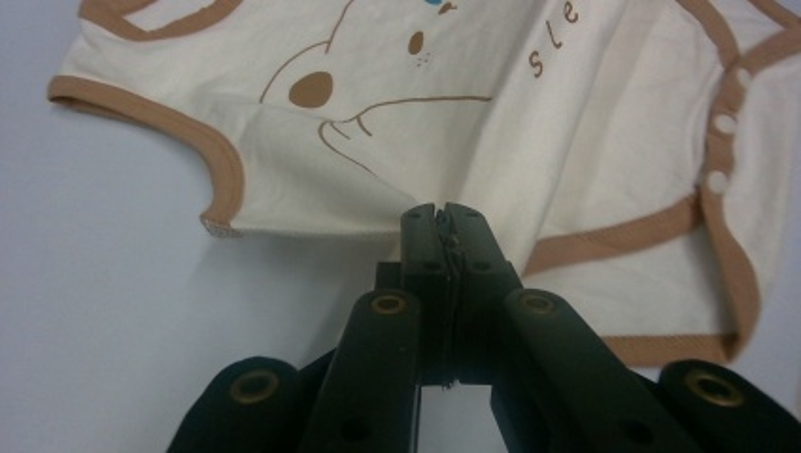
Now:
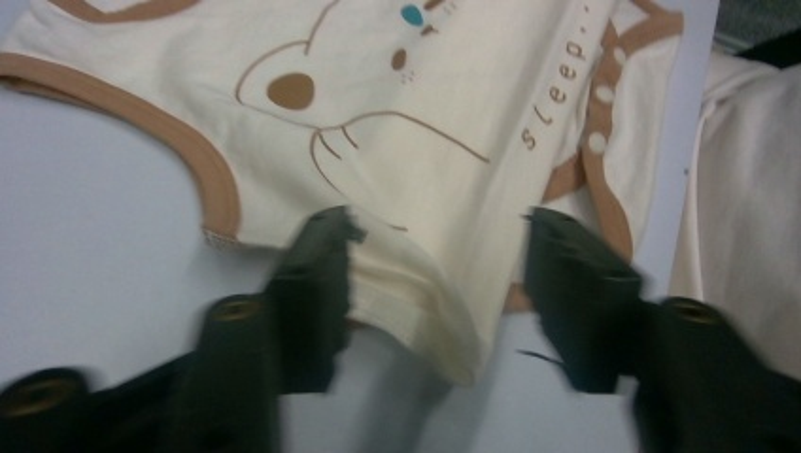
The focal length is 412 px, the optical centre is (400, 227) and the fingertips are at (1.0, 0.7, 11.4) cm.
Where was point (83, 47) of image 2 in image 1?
[127, 66]
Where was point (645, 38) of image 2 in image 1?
[774, 55]
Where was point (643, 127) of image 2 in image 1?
[770, 161]
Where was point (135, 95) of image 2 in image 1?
[169, 107]
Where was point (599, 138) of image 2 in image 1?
[720, 177]
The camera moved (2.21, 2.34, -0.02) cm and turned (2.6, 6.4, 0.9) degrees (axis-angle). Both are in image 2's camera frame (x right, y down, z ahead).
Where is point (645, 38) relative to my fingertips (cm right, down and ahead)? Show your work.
Same point in image 1: (774, 55)
Lens distortion: small
With the camera's turn undone = (774, 55) rotated by (-2.6, -6.4, -0.9) degrees = (690, 85)
Shift in y = 85 − 38 = 47 px
Pixels from centre = 85 − 227 = -142 px
Depth = (focal length × move down − pixels from centre × move ahead) / shift = (412 × 2.34 − (-142) × (-0.02)) / 47 = (964.08 − 2.84) / 47 = 961.24 / 47 = 20.5 cm
Right of the camera ≈ 12.4 cm
Down from the camera ≈ -9.5 cm
Offset = (right, down, depth) − fingertips = (12.4, -9.5, 20.5) − (1.0, 0.7, 11.4) = (11.4, -10.2, 9.1) cm
Would closing now pinch that exact spot? no
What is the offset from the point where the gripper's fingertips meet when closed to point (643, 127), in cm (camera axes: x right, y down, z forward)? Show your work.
Same point in image 1: (770, 161)
Lens distortion: small
With the camera's turn undone = (770, 161) rotated by (-2.6, -6.4, -0.9) degrees = (691, 180)
Shift in y = 180 − 127 = 53 px
Pixels from centre = 180 − 227 = -47 px
Depth = (focal length × move down − pixels from centre × move ahead) / shift = (412 × 2.34 − (-47) × (-0.02)) / 53 = (964.08 − 0.94) / 53 = 963.14 / 53 = 18.2 cm
Right of the camera = (x − centre x) × depth / focal length = (643 − 400) × 18.2 / 412 = 10.7 cm
Down from the camera = (y − centre y) × depth / focal length = (127 − 227) × 18.2 / 412 = -4.4 cm
Offset = (right, down, depth) − fingertips = (10.7, -4.4, 18.2) − (1.0, 0.7, 11.4) = (9.7, -5.1, 6.8) cm
Would closing now pinch that exact spot? no
